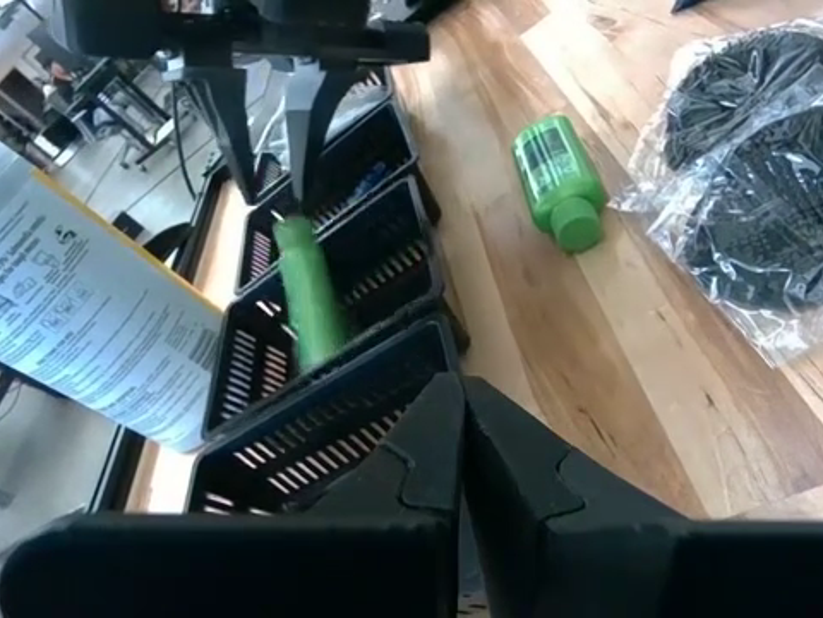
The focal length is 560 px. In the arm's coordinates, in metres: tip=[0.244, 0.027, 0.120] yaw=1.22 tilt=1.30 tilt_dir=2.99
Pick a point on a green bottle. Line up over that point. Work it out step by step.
Green bottle: at (563, 186)
Where the gripper would land: (673, 613)
Error right in the picture ≈ 0.027 m (measured in the arm's xy plane; from this camera angle, the point appears left of the landing spot)
Error up in the picture ≈ 0.189 m
Picture right, in the arm's axes = (cos(yaw), sin(yaw)) = (cos(1.22), sin(1.22)) = (0.344, 0.939)
Picture up, in the arm's axes = (-sin(yaw), cos(yaw)) = (-0.939, 0.344)
Move = error right × picture right + error up × picture up = 0.027 × (0.344, 0.939) + 0.189 × (-0.939, 0.344) = (-0.168, 0.090) m
Target = tip + move = (0.244, 0.027) + (-0.168, 0.090) = (0.076, 0.117) m
Length of the move = √((-0.168)² + 0.090²) = 0.191 m
Lined up before the move (within 0.02 m)? 0.191 ≥ 0.02, so no
